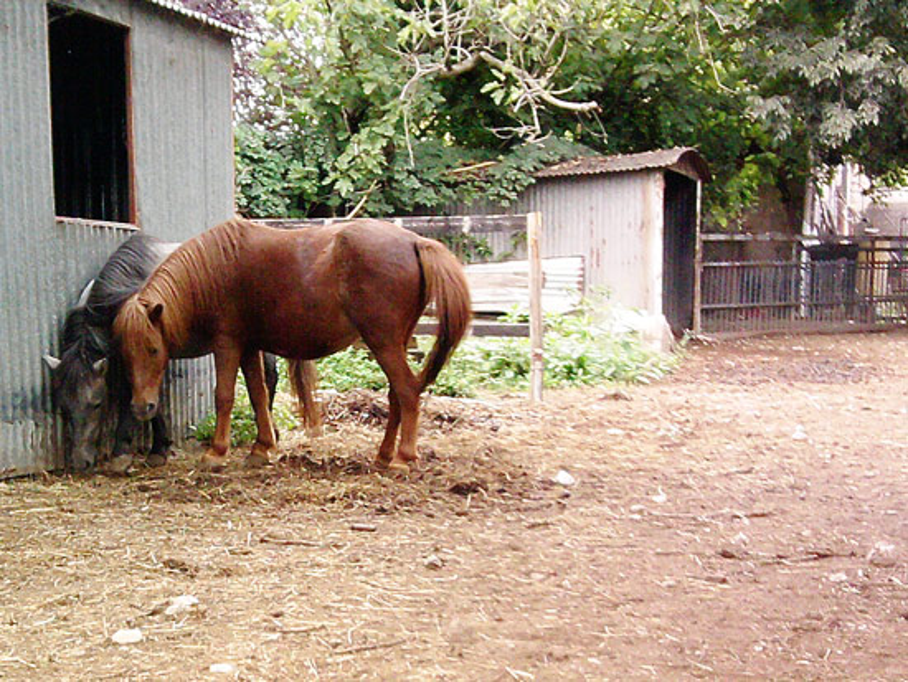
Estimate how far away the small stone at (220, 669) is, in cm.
274.6
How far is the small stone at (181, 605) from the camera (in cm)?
328.3
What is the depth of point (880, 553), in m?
3.98
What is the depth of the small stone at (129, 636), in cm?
300.2
